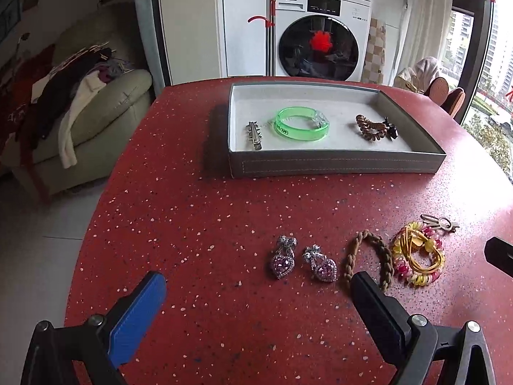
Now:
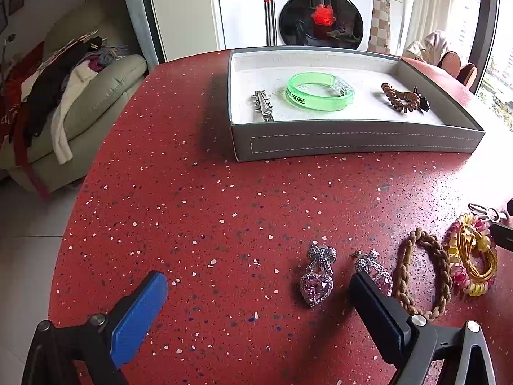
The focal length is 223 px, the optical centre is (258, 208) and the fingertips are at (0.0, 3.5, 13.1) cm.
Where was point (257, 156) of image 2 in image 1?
[248, 175]
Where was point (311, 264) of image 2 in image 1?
[279, 249]
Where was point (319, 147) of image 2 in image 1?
[294, 170]
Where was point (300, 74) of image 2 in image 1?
[287, 108]
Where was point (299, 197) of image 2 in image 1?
[275, 206]
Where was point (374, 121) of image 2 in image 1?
[341, 150]
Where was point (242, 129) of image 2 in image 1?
[236, 155]
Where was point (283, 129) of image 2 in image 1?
[268, 156]
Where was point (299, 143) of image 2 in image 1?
[279, 167]
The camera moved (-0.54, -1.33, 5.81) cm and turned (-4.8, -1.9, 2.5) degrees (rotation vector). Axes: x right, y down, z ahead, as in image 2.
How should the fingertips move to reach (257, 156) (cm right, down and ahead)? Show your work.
Match in image 1: (248, 175)
Lens distortion: small
Corrected for the turn = (248, 175) rotated by (4.8, 1.9, -2.5) degrees = (253, 156)
Shift in x = 253 - 257 = -4 px, too small to triangulate
Depth ≈ 16.7 cm
Right of the camera = (x - centre x) * depth / focal length = (257 - 258) * 16.7 / 223 = -0.1 cm
Down from the camera = (y - centre y) * depth / focal length = (156 - 208) * 16.7 / 223 = -3.9 cm
From the fingertips = (right, down, depth) - fingertips = (-0.1, -3.9, 16.7) - (0.0, 3.5, 13.1) = (-0.1, -7.4, 3.6) cm
If I closed now, would that point be between the fingertips? no
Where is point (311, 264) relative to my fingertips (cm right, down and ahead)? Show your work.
Match in image 1: (279, 249)
Lens distortion: small
Corrected for the turn = (279, 249) rotated by (4.8, 1.9, -2.5) degrees = (288, 229)
Shift in y = 229 - 264 = -35 px
Pixels from centre = 229 - 208 = 21 px
Depth = (focal length * move down - pixels from centre * move ahead) / shift = (223 * (-1.33) - 21 * 5.81) / (-35) = (-296.59 - 122.01) / (-35) = -418.6 / (-35) = 12.0 cm
Right of the camera ≈ 3.0 cm
Down from the camera ≈ 3.1 cm
From the fingertips = (right, down, depth) - fingertips = (3.0, 3.1, 12.0) - (0.0, 3.5, 13.1) = (3.0, -0.4, -1.1) cm
If I closed now, would that point be between the fingertips? maybe
